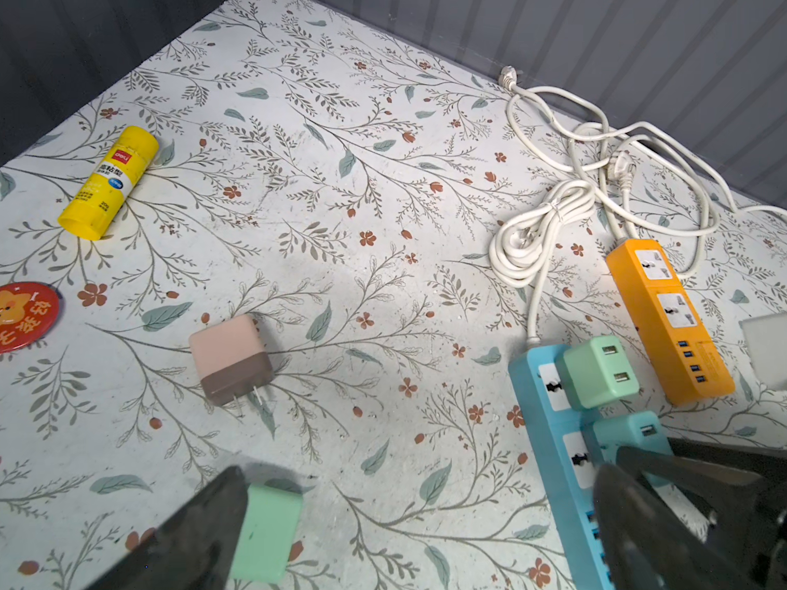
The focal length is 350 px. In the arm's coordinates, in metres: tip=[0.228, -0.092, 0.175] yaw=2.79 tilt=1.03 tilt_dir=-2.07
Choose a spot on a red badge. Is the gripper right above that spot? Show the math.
Red badge: pixel (7, 317)
Going straight down, the gripper lands at: (354, 503)
Gap right in the image ≈ -0.235 m
Gap up in the image ≈ 0.098 m
Image right, in the arm's axes = (cos(yaw), sin(yaw)) = (cos(2.79), sin(2.79)) = (-0.939, 0.344)
Image up, in the arm's axes = (-sin(yaw), cos(yaw)) = (-0.344, -0.939)
Move = gap right · image right + gap up · image up = -0.235 · (-0.939, 0.344) + 0.098 · (-0.344, -0.939) = (0.187, -0.173) m
Goal = tip + move = (0.228, -0.092) + (0.187, -0.173) = (0.415, -0.265) m
Length of the move = √(0.187² + (-0.173)²) = 0.255 m
Lined up (within 0.02 m)? 0.255 ≥ 0.02, so no
